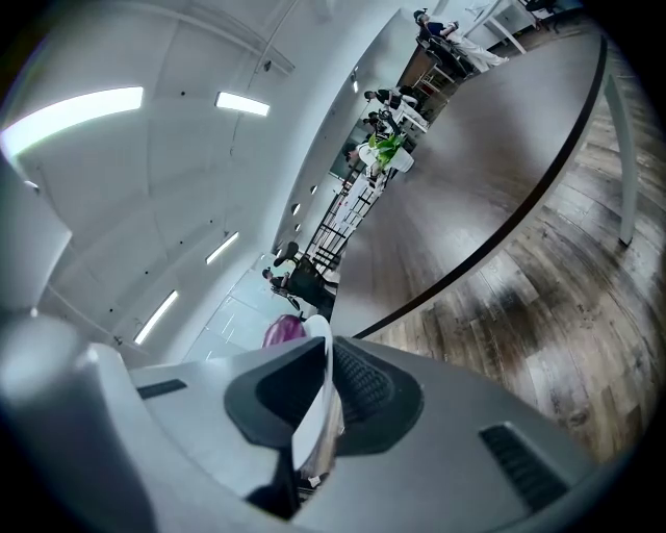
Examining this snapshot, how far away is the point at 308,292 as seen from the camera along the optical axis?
1.56 meters

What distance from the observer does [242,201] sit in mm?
4067

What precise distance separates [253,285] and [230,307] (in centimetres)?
91.0

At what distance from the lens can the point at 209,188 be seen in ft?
9.13

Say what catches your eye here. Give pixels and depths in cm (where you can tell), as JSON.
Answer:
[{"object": "eggplant", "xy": [282, 330], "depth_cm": 13.9}, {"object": "plate", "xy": [310, 431]}]

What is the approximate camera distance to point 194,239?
3.13 meters

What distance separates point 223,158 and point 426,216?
397.6cm

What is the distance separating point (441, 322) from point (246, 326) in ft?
14.18

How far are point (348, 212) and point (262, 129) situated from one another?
2788mm

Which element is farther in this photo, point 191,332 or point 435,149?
point 191,332

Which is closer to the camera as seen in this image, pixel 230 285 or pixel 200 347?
pixel 200 347

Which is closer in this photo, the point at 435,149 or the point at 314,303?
the point at 435,149

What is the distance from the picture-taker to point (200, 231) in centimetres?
321.1

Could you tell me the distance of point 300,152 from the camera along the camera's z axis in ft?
11.16

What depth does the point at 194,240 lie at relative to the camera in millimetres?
3139

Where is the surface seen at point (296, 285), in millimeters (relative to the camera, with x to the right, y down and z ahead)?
(-347, 222, 1485)

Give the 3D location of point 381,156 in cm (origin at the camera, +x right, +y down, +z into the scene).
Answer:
(22.7, -49.0, 62.9)

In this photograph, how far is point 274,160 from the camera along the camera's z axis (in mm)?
3575
